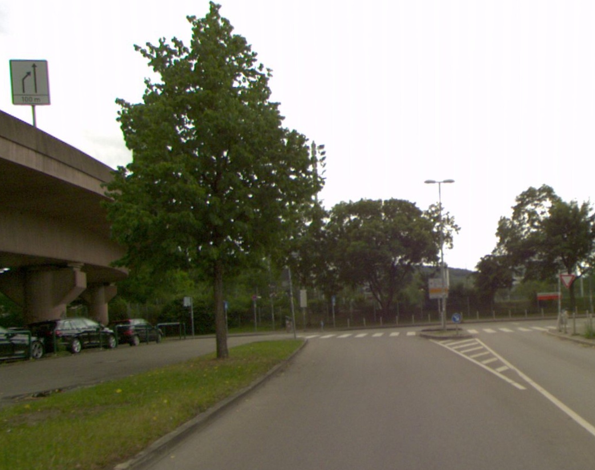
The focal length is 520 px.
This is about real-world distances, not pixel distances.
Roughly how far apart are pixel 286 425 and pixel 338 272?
166 feet

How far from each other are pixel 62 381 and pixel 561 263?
46926 mm

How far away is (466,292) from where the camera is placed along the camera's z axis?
5441cm

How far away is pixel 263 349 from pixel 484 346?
8394mm

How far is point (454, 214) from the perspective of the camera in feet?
183

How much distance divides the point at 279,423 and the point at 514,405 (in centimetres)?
376

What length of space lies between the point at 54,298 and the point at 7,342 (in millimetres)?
13986

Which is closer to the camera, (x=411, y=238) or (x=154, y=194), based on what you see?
(x=154, y=194)

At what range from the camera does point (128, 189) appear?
14277mm

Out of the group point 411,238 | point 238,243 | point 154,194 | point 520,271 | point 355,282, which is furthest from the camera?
point 355,282

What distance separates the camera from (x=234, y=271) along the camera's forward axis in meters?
15.8

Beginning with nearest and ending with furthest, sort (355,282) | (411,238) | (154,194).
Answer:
(154,194)
(411,238)
(355,282)

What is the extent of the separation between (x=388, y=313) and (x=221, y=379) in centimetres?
4336

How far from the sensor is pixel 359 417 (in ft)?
25.5

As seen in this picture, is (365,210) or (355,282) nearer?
(365,210)

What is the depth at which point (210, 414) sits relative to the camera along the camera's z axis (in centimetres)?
808

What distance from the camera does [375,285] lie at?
187ft

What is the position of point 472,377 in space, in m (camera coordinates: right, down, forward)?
(4.03, 3.24, 11.15)

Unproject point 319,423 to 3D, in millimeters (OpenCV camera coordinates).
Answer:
(348, 2780, 7567)

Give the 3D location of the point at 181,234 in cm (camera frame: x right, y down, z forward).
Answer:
(-247, 7, 1313)

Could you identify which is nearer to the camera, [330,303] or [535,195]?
[535,195]

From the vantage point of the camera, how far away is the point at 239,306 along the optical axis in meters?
59.6

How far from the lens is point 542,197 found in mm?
54157
